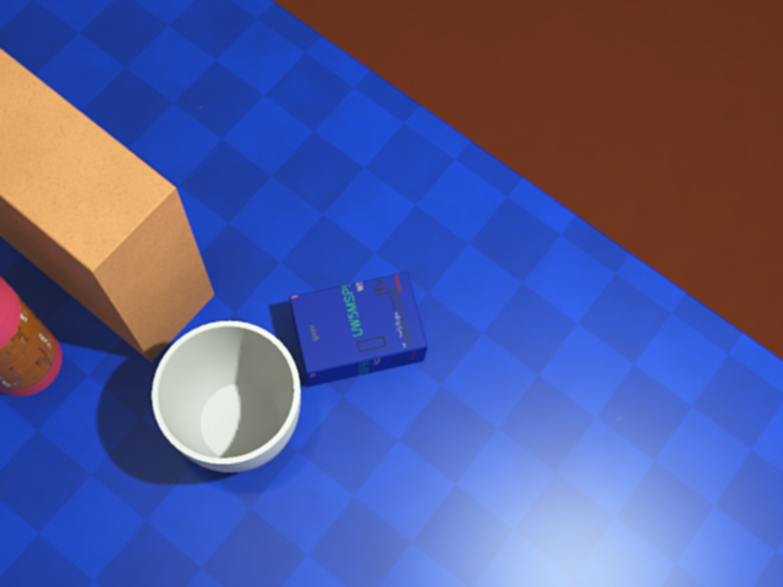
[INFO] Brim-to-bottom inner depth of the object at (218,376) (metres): 0.080m
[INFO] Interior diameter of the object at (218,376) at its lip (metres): 0.077m
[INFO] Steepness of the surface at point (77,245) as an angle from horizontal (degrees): 0 degrees
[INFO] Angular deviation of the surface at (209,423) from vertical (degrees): 90 degrees
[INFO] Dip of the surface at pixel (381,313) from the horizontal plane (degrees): 0 degrees
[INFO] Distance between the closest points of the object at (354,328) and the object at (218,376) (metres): 0.011m
